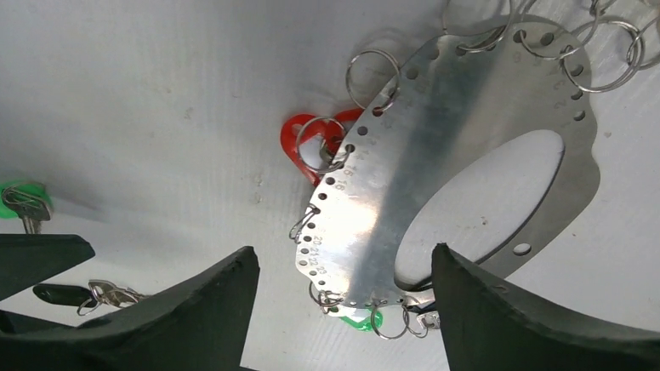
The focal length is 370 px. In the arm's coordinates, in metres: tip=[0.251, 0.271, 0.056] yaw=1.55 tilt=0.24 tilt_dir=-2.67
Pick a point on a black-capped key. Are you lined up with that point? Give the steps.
Black-capped key: at (69, 295)
Spot straight below the gripper: (352, 198)
Error right in the picture: about -0.206 m
Error up in the picture: about -0.105 m
Picture right, in the arm's axes = (cos(yaw), sin(yaw)) = (cos(1.55), sin(1.55)) = (0.021, 1.000)
Picture up, in the arm's axes = (-sin(yaw), cos(yaw)) = (-1.000, 0.021)
Move = error right * picture right + error up * picture up = -0.206 * (0.021, 1.000) + (-0.105) * (-1.000, 0.021) = (0.101, -0.208) m
Goal = tip + move = (0.251, 0.271) + (0.101, -0.208) = (0.352, 0.063) m
Length of the move = sqrt(0.101^2 + (-0.208)^2) = 0.231 m
Lined up (within 0.02 m)? 0.231 >= 0.02, so no
